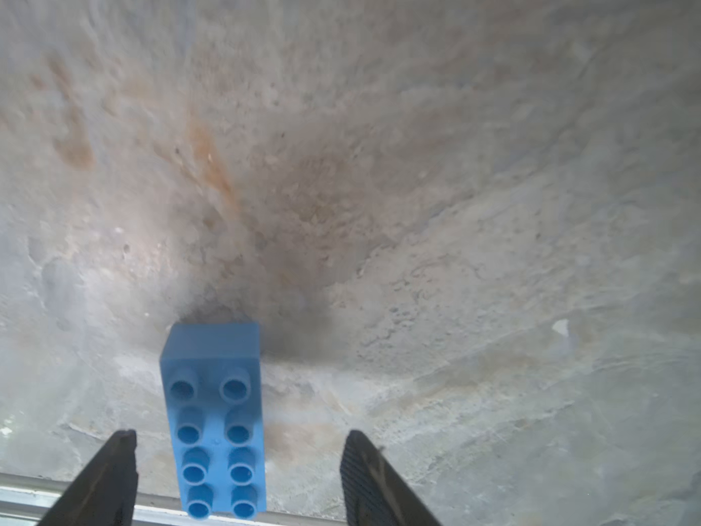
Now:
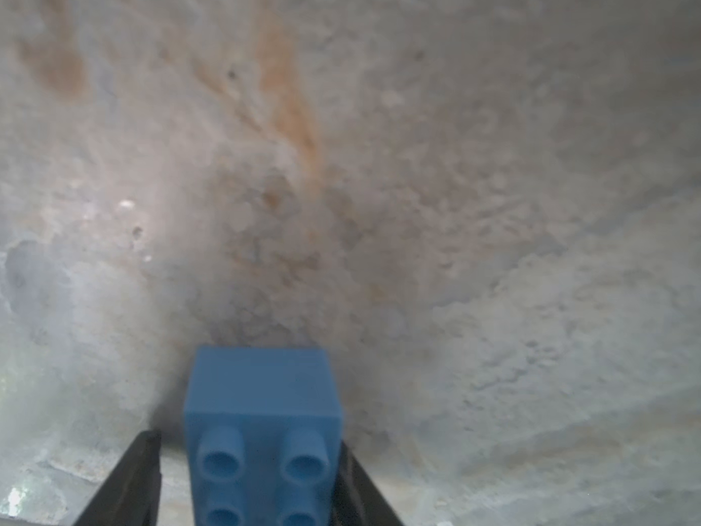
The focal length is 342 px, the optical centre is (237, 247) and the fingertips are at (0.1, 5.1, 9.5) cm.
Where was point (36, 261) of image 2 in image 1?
[62, 270]
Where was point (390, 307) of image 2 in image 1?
[294, 289]
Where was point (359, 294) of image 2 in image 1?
[273, 281]
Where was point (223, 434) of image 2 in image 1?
[184, 372]
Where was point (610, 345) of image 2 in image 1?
[445, 307]
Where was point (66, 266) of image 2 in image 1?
[81, 273]
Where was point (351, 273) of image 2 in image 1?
[265, 267]
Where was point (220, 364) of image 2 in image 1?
[184, 333]
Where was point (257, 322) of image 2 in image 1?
[208, 305]
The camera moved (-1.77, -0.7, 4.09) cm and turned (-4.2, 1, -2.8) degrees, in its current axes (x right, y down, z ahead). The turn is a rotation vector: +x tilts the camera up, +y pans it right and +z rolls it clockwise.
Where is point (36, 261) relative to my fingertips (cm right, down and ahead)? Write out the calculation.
Match in image 1: (62, 270)
Lens distortion: small
With the camera's turn undone = (62, 270) rotated by (4.2, -1, 2.8) degrees = (54, 236)
Disparity in y = 236 - 261 = -25 px
Pixels from centre = 236 - 247 = -11 px
Depth = (focal length * move down - pixels from centre * move ahead) / disparity = (342 * (-0.7) - (-11) * 4.09) / (-25) = (-239.4 - (-44.99)) / (-25) = -194.41 / (-25) = 7.8 cm
Right of the camera = (x - centre x) * depth / focal length = (36 - 237) * 7.8 / 342 = -4.6 cm
Down from the camera = (y - centre y) * depth / focal length = (261 - 247) * 7.8 / 342 = 0.3 cm
Offset = (right, down, depth) - fingertips = (-4.6, 0.3, 7.8) - (0.1, 5.1, 9.5) = (-4.7, -4.8, -1.7) cm
Would the fingertips close on that exact spot? no
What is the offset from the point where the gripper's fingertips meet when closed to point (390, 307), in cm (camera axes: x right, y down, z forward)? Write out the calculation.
Match in image 1: (294, 289)
Lens distortion: small
With the camera's turn undone = (294, 289) rotated by (4.2, -1, 2.8) degrees = (286, 266)
Disparity in x = 286 - 390 = -104 px
Pixels from centre = 286 - 237 = 49 px
Depth = (focal length * move right - pixels from centre * move ahead) / disparity = (342 * (-1.77) - 49 * 4.09) / (-104) = (-605.34 - 200.41) / (-104) = -805.75 / (-104) = 7.7 cm
Right of the camera = (x - centre x) * depth / focal length = (390 - 237) * 7.7 / 342 = 3.4 cm
Down from the camera = (y - centre y) * depth / focal length = (307 - 247) * 7.7 / 342 = 1.4 cm
Offset = (right, down, depth) - fingertips = (3.4, 1.4, 7.7) - (0.1, 5.1, 9.5) = (3.3, -3.7, -1.8) cm
Would the fingertips close on that exact spot? no
